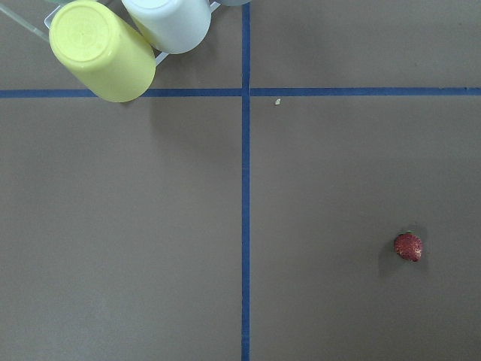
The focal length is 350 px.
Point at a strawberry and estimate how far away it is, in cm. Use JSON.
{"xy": [408, 244], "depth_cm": 39.6}
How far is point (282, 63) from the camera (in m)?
0.42
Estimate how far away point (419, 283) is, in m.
0.42
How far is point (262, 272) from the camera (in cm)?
42.8
